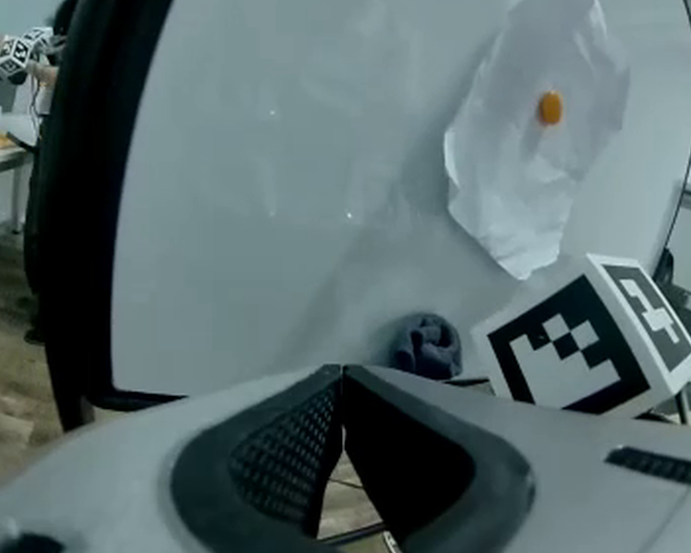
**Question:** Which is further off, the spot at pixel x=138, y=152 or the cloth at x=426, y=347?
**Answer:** The cloth at x=426, y=347.

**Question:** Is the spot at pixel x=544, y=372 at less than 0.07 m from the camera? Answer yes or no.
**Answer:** no

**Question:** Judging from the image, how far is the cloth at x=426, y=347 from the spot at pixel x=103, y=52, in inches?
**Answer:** My estimate is 10.6 in.

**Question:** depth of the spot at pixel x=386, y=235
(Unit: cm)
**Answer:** Estimated at 20.0 cm.

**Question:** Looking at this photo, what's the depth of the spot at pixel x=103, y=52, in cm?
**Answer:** Roughly 8.9 cm from the viewpoint.

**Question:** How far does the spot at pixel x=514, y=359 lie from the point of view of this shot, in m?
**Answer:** About 0.128 m.

